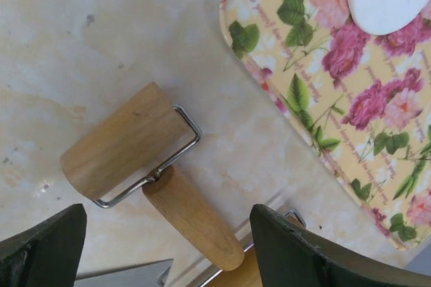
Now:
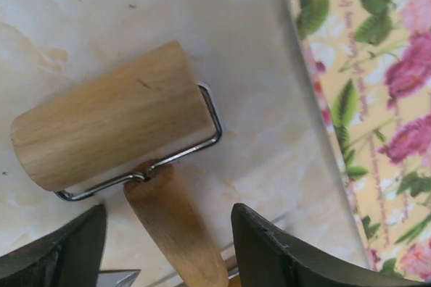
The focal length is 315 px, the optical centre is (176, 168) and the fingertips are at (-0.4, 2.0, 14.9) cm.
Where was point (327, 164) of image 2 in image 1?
[301, 142]
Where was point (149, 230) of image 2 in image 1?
[168, 217]
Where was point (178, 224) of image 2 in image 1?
[187, 208]
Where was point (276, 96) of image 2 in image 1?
[240, 100]
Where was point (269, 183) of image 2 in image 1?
[258, 168]
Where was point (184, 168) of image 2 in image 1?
[185, 168]
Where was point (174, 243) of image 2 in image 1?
[188, 223]
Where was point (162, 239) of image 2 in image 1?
[178, 222]
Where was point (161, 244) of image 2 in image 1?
[178, 227]
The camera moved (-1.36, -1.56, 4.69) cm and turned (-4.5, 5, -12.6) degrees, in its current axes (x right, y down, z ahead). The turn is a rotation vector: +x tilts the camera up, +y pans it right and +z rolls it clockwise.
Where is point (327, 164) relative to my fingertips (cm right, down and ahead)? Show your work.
In image 1: (301, 142)
Lens distortion: small
With the camera's turn undone = (301, 142) rotated by (4.5, -5, 12.6) degrees = (276, 143)
Shift in x = 276 - 327 = -51 px
Pixels from centre = 276 - 176 = 100 px
Depth = (focal length × move right - pixels from centre × move ahead) / shift = (315 × (-1.36) - 100 × 4.69) / (-51) = (-428.4 - 469) / (-51) = -897.4 / (-51) = 17.6 cm
Right of the camera = (x - centre x) × depth / focal length = (327 - 176) × 17.6 / 315 = 8.4 cm
Down from the camera = (y - centre y) × depth / focal length = (164 - 168) × 17.6 / 315 = -0.2 cm
Offset = (right, down, depth) - fingertips = (8.4, -0.2, 17.6) - (-0.4, 2.0, 14.9) = (8.8, -2.2, 2.7) cm
Between the fingers? no
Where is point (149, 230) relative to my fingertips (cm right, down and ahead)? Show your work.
In image 1: (168, 217)
Lens distortion: small
With the camera's turn undone = (168, 217) rotated by (4.5, -5, 12.6) degrees = (133, 186)
Shift in y = 186 - 230 = -44 px
Pixels from centre = 186 - 168 = 18 px
Depth = (focal length × move down - pixels from centre × move ahead) / shift = (315 × (-1.56) - 18 × 4.69) / (-44) = (-491.4 - 84.42) / (-44) = -575.82 / (-44) = 13.1 cm
Right of the camera = (x - centre x) × depth / focal length = (149 - 176) × 13.1 / 315 = -1.1 cm
Down from the camera = (y - centre y) × depth / focal length = (230 - 168) × 13.1 / 315 = 2.6 cm
Offset = (right, down, depth) - fingertips = (-1.1, 2.6, 13.1) - (-0.4, 2.0, 14.9) = (-0.7, 0.6, -1.8) cm
Between the fingers? maybe
